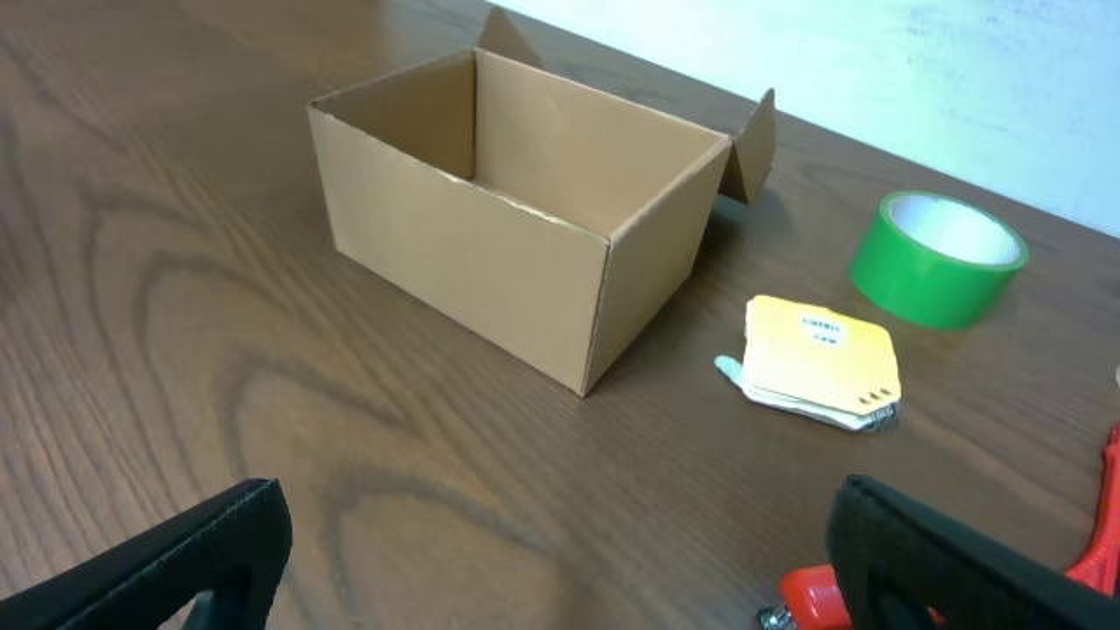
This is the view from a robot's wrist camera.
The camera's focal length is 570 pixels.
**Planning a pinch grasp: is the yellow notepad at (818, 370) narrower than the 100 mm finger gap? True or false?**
true

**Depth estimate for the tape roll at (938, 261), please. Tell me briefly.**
337 mm.

